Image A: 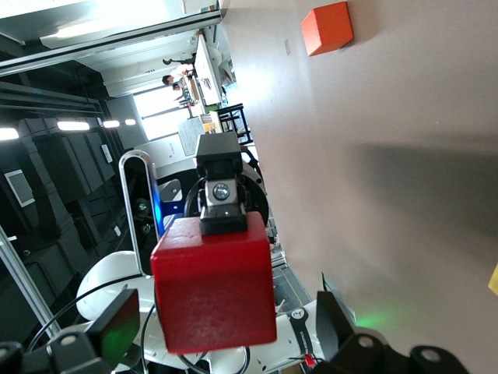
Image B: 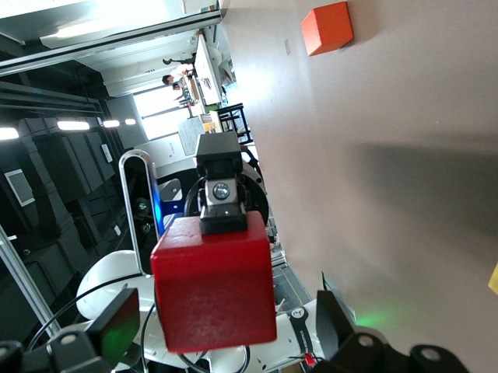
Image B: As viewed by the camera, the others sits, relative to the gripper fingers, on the right.
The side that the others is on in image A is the right.
